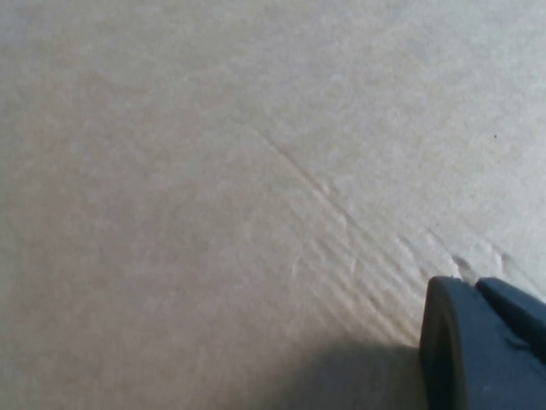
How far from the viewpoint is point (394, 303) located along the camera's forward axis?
11.1 cm

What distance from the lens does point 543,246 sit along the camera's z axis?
12.7cm
